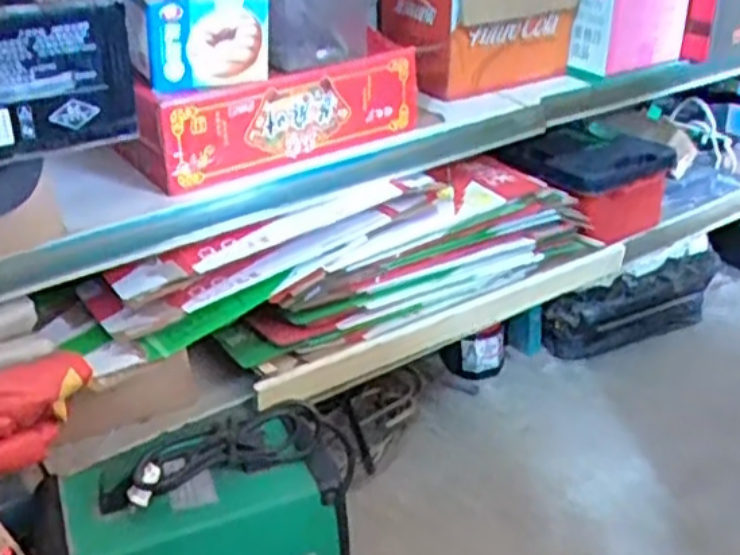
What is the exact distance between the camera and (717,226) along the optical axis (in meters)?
1.76

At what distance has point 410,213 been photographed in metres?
1.27

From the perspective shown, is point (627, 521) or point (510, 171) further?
point (510, 171)

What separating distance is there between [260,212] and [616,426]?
0.72 meters

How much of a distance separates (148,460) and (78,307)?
308 millimetres

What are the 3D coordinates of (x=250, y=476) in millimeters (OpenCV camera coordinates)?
(-137, 227, 983)

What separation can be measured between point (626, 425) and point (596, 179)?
427 mm

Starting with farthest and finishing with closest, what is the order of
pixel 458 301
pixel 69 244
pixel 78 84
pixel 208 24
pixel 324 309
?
1. pixel 458 301
2. pixel 324 309
3. pixel 208 24
4. pixel 69 244
5. pixel 78 84

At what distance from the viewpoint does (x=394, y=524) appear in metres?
1.25

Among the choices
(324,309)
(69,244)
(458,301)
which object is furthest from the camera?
(458,301)

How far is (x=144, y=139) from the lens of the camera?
1124 mm

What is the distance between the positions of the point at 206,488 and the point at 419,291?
488mm

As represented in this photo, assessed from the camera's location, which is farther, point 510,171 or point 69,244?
point 510,171

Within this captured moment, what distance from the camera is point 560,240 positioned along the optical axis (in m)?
1.44

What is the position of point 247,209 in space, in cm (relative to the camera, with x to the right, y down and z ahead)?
(-16.3, -9.0, 113.6)

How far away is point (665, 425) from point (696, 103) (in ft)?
2.04

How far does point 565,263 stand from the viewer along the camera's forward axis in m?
1.46

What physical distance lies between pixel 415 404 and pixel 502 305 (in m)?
0.23

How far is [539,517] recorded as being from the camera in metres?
1.31

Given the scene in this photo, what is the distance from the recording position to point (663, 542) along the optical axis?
46.96 inches

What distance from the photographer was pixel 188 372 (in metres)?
1.20

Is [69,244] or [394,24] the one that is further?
[394,24]

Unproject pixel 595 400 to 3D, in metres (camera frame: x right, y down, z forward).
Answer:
(0.403, 0.221, 1.543)
